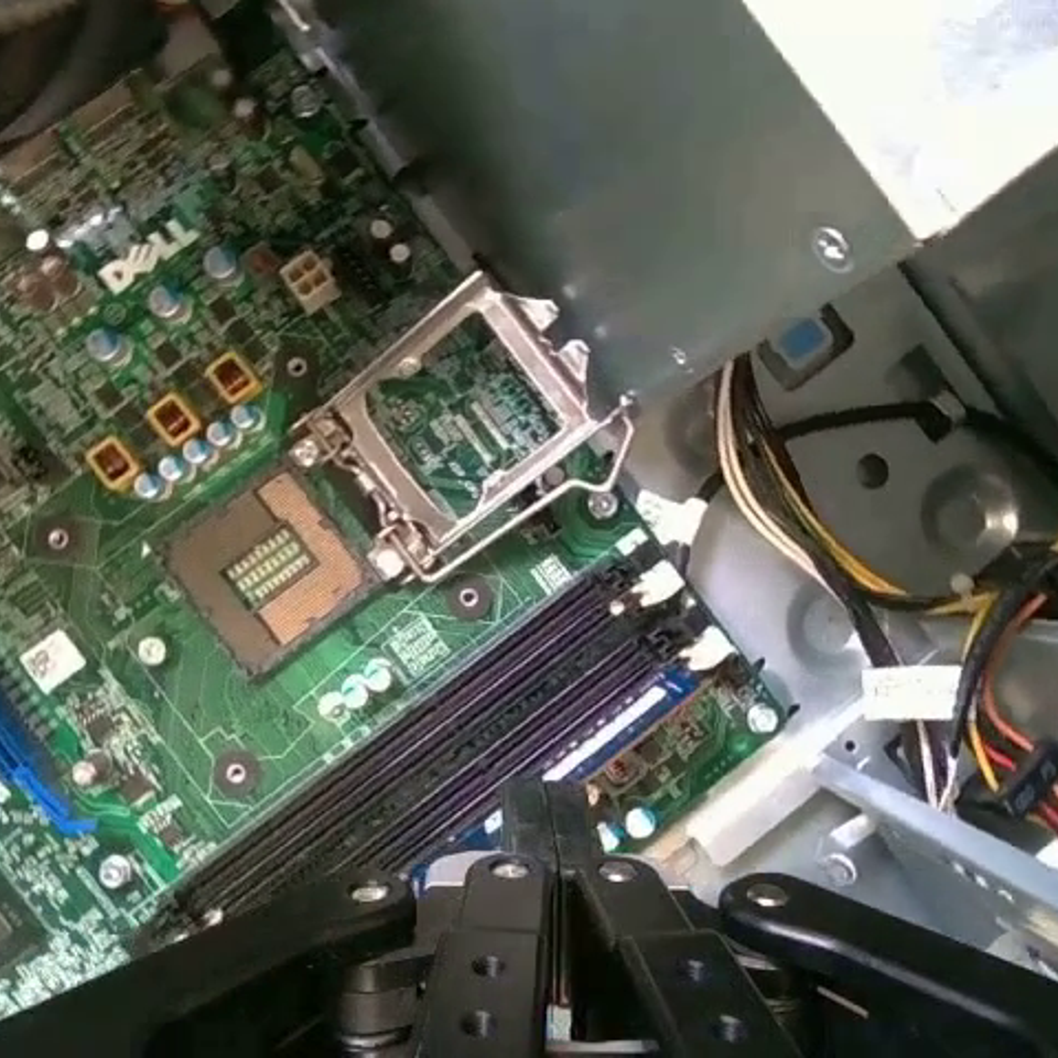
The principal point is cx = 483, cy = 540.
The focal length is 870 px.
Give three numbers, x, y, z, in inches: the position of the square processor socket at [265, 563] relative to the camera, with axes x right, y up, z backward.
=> (-2.2, -0.2, -8.8)
